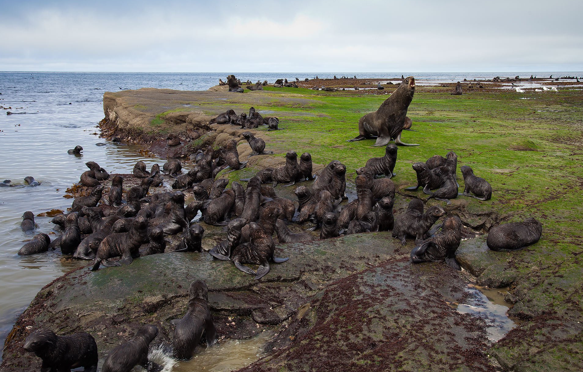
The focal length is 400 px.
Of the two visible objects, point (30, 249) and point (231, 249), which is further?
point (30, 249)

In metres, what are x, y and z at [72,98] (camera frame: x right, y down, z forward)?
(-28.62, -11.40, 52.49)

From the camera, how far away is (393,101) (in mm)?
12279

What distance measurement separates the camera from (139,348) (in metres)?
4.09

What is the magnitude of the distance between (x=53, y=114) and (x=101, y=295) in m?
35.0

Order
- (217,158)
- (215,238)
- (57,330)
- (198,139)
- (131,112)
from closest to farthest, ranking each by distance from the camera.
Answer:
1. (57,330)
2. (215,238)
3. (217,158)
4. (198,139)
5. (131,112)

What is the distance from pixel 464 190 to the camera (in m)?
7.98

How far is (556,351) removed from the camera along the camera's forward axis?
340cm

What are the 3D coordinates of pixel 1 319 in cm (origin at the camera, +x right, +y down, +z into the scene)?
(-408, 187, 565)

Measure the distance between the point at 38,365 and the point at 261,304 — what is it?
2.50 meters

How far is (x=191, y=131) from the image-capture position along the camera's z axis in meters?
18.7

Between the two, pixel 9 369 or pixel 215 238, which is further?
pixel 215 238

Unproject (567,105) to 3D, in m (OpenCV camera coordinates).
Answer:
(17.52, -5.13, 25.54)

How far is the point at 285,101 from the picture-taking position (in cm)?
2488

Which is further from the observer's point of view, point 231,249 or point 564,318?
point 231,249

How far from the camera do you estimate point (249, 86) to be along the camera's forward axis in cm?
4001

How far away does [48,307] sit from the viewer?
5047mm

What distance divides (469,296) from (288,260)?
238 centimetres

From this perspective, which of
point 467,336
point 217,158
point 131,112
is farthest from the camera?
point 131,112

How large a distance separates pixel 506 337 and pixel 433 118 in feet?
52.7

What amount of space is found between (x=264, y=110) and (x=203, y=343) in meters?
16.7

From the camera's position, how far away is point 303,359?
12.0ft

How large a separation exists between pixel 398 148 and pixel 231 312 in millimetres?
8287
